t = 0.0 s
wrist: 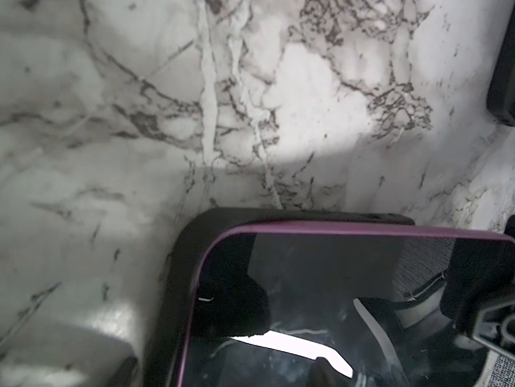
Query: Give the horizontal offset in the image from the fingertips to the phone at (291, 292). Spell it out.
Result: Right by two centimetres.
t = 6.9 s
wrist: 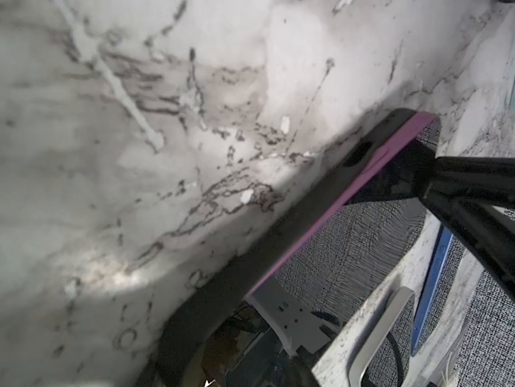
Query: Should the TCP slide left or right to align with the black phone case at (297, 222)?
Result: Right.
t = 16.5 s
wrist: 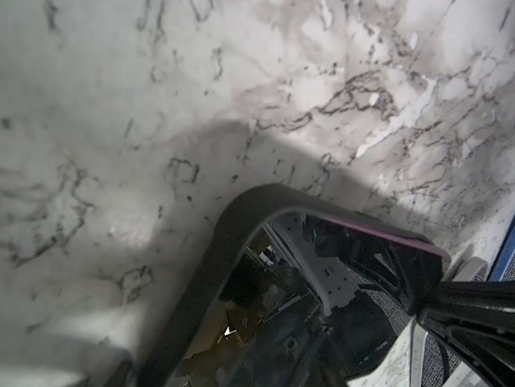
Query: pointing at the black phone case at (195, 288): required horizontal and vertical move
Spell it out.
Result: Left by one centimetre, up by two centimetres.
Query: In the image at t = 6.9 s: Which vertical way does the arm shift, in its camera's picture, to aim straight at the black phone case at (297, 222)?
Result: Up.
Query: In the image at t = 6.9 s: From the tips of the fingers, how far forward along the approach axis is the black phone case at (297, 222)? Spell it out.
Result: Four centimetres.
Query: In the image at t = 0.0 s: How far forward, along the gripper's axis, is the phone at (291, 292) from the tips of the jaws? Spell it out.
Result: Two centimetres.
